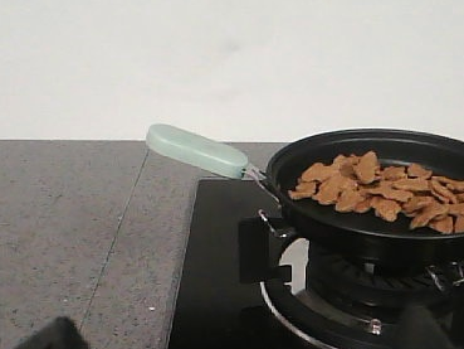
(1) Guess the length of the pale green handle @ (198, 151). Answer in a sentence.
Solution: At full length, the pale green handle @ (198, 151) measures close to 0.064 meters.
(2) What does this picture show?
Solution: A black pan holding many brown pieces of what looks like food sits on a stove set in a grey speckled countertop, against a plain pale wall.
(3) please estimate depth for the pale green handle @ (198, 151)
Answer in a sentence.
Solution: The estimated depth of the pale green handle @ (198, 151) from the camera is 0.373 meters.
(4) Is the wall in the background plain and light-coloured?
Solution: Yes, it is.
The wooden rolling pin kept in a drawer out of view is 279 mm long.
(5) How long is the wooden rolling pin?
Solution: 279 mm
